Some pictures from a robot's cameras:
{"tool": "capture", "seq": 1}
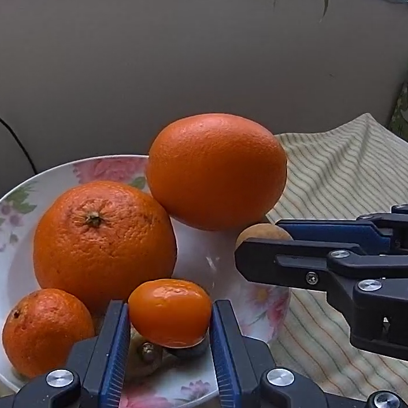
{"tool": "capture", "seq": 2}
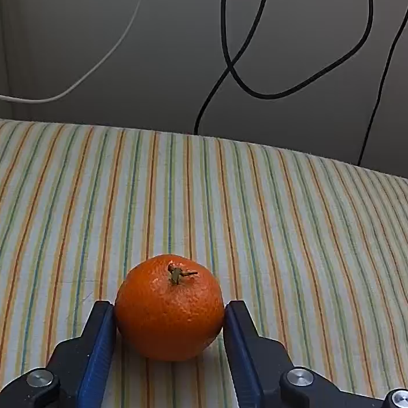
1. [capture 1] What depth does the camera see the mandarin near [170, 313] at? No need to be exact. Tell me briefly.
Its depth is about 11 cm.
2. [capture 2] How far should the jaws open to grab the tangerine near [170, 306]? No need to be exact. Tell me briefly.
Probably around 3 cm.
